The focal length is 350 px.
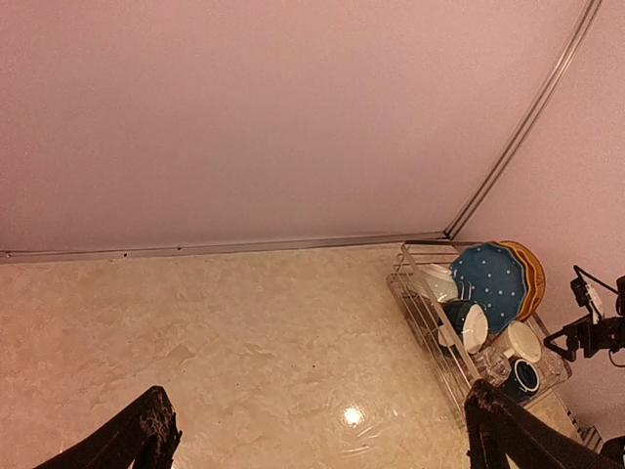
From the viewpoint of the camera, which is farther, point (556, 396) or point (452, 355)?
point (556, 396)

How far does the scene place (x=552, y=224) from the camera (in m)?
0.751

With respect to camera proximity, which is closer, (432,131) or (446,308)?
(446,308)

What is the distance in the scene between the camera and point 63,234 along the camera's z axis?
488 mm

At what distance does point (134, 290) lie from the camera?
0.504m

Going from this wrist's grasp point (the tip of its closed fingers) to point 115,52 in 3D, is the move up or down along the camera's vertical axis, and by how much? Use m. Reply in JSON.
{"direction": "up", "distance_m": 0.281}

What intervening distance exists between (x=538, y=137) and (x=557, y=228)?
247 millimetres

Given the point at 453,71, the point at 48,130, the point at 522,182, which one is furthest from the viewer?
the point at 522,182

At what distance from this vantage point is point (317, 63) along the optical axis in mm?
477

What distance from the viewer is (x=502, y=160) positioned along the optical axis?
2.799 ft

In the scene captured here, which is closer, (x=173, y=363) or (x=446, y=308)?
(x=173, y=363)

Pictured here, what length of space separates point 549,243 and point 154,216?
918 mm

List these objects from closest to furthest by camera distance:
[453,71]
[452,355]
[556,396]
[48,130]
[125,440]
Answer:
[125,440], [48,130], [452,355], [453,71], [556,396]

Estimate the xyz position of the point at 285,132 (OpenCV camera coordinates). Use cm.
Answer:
(-4.6, -16.7, 54.6)

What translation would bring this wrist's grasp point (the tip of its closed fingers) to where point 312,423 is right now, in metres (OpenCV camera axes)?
(-0.004, 0.222, 0.356)

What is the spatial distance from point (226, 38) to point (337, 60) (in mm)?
176

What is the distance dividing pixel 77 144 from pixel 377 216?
2.131ft

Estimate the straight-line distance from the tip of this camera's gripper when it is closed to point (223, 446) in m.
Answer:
0.386

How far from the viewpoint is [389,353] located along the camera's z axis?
0.597 m

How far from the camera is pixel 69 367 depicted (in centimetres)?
37.0

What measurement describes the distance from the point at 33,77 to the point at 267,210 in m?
0.470

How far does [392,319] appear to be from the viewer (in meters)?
0.661

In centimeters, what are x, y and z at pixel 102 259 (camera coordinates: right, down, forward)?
(-36.8, 4.2, 52.2)

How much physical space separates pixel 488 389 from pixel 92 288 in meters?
0.565

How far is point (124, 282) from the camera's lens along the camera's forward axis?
505 mm

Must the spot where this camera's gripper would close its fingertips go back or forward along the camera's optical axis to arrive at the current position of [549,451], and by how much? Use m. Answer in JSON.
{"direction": "back", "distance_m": 0.043}

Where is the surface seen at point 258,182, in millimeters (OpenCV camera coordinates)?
(-98, -93, 599)
